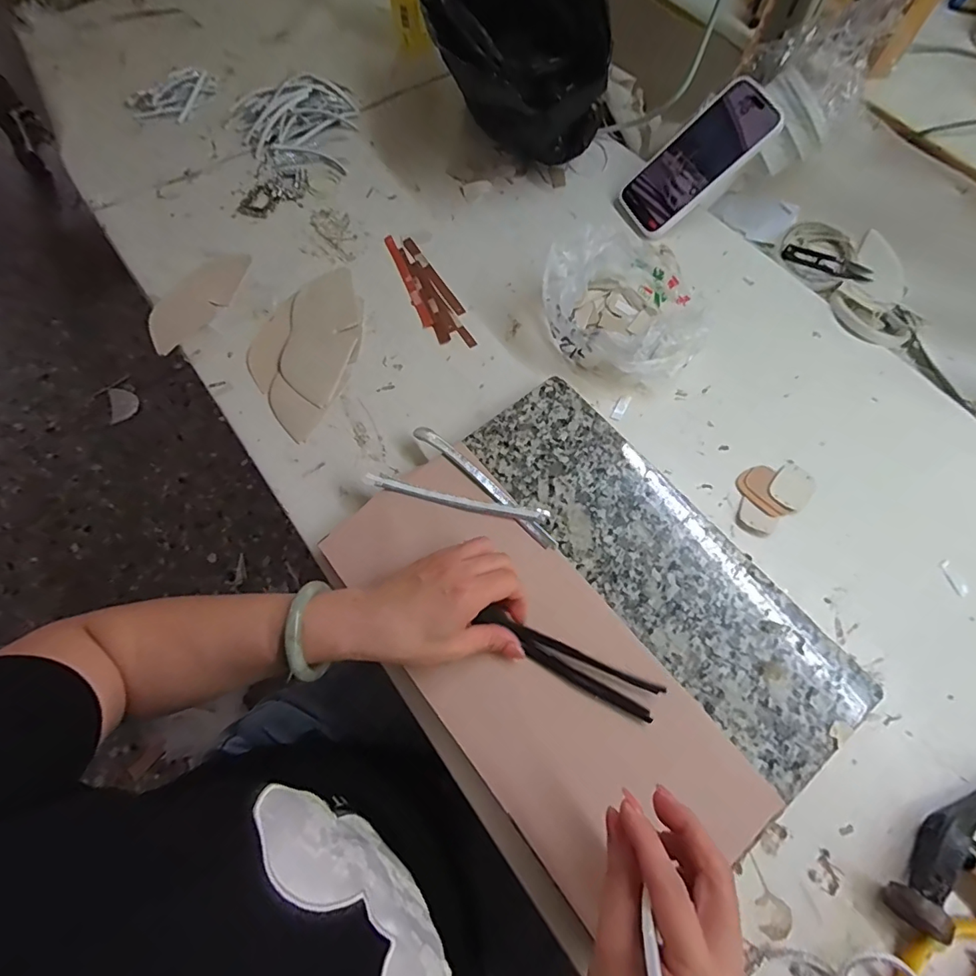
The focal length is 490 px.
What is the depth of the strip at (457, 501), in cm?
43.6
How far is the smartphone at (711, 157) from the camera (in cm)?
56.4
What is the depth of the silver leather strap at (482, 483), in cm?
44.3
